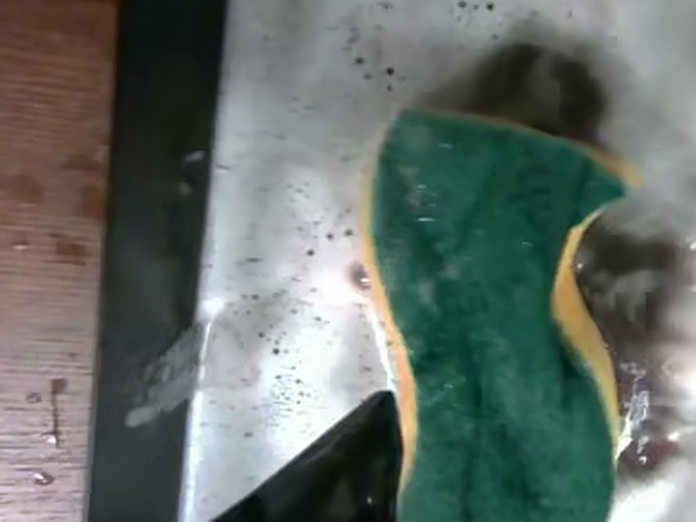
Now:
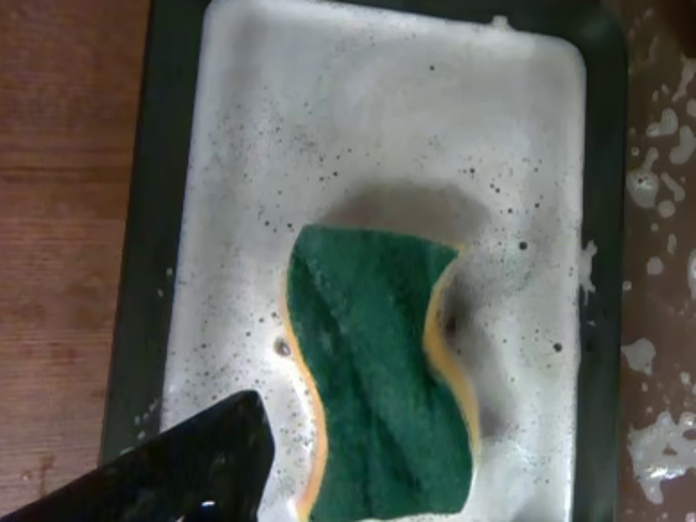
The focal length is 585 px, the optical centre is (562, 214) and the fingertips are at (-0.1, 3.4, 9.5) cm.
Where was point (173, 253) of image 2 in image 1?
[204, 128]
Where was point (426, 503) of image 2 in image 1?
out of view
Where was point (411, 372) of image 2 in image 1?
[544, 355]
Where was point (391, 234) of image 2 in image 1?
[538, 141]
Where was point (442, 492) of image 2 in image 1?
[568, 517]
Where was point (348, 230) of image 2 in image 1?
[470, 122]
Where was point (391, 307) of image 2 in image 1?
[525, 256]
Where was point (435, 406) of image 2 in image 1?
[572, 406]
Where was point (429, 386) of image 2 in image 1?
[568, 377]
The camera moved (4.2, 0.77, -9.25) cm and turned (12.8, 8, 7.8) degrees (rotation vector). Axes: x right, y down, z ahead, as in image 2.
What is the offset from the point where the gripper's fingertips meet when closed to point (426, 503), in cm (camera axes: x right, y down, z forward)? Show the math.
Same point in image 1: out of view, so can't triangulate
Estimated depth ≈ 22.8 cm
Right of the camera ≈ -5.4 cm
Down from the camera ≈ 11.4 cm
Offset = (right, down, depth) - fingertips = (-5.4, 11.4, 22.8) - (-0.1, 3.4, 9.5) = (-5.3, 8.0, 13.3) cm
Between the fingers? no
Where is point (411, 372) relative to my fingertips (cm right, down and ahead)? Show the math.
Same point in image 1: (544, 355)
Lens distortion: small
With the camera's turn undone = (544, 355) rotated by (-12.8, -8, -7.8) degrees = (487, 514)
Shift in y = 514 - 372 = 142 px
Pixels from centre = 514 - 214 = 300 px
Depth = (focal length × move down - pixels from centre × move ahead) / shift = (585 × 0.77 - 300 × (-9.25)) / 142 = (450.45 - (-2775)) / 142 = 3225.45 / 142 = 22.7 cm
Right of the camera = (x - centre x) × depth / focal length = (411 - 562) × 22.7 / 585 = -5.9 cm
Down from the camera = (y - centre y) × depth / focal length = (372 - 214) × 22.7 / 585 = 6.1 cm
Offset = (right, down, depth) - fingertips = (-5.9, 6.1, 22.7) - (-0.1, 3.4, 9.5) = (-5.8, 2.7, 13.2) cm
Between the fingers? no
